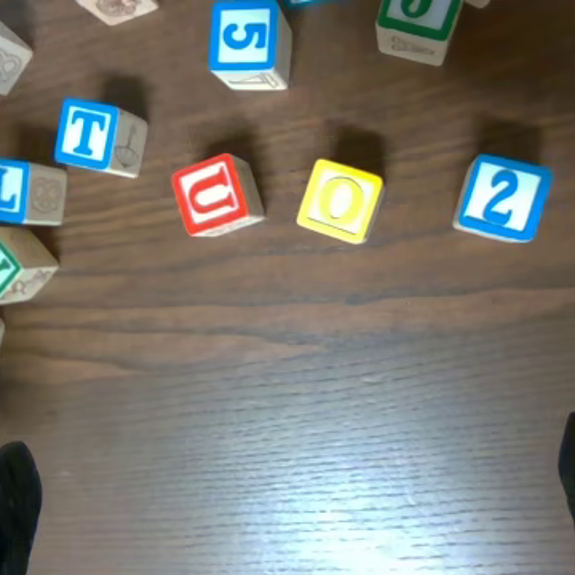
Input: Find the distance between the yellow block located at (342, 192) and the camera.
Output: Roughly 8.6 in.
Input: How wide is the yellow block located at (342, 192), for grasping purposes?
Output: Roughly 1.2 in.
